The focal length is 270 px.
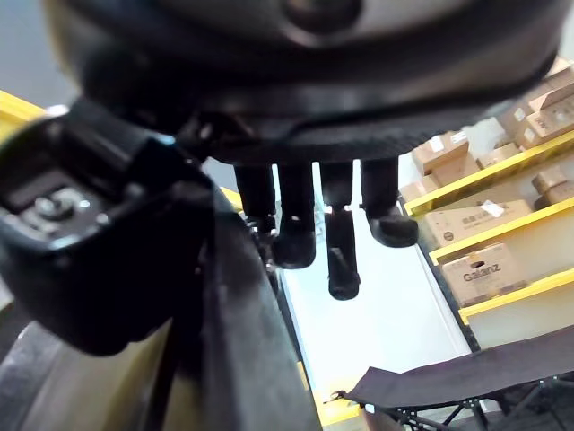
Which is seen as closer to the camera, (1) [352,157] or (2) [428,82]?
(2) [428,82]

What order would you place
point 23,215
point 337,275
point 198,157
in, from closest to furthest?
1. point 23,215
2. point 198,157
3. point 337,275

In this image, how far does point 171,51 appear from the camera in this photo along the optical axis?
44 mm

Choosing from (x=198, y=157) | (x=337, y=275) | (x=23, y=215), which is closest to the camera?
(x=23, y=215)

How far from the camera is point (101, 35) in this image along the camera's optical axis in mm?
42

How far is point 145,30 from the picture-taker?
4.2 cm

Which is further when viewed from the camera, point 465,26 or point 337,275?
point 337,275

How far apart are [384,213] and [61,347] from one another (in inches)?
4.71

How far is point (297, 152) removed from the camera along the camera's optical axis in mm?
68

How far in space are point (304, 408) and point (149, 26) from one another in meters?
0.068

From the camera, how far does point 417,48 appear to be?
4.5cm

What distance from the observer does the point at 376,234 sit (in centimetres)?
13.2

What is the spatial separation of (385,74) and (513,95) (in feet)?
0.092

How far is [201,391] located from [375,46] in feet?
0.209

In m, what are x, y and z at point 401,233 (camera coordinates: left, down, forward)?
(-0.052, 0.006, 0.129)

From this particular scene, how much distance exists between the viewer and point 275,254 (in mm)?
117

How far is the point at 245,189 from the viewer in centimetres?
11.8

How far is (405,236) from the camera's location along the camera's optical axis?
129 millimetres

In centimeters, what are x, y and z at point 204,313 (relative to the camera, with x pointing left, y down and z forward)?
(1.7, 1.8, 5.3)

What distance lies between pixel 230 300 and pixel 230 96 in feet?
0.126

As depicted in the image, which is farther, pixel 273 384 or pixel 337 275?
pixel 337 275

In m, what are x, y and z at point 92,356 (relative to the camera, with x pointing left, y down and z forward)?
(0.040, 0.027, 0.055)

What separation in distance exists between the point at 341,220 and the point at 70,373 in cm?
10.4
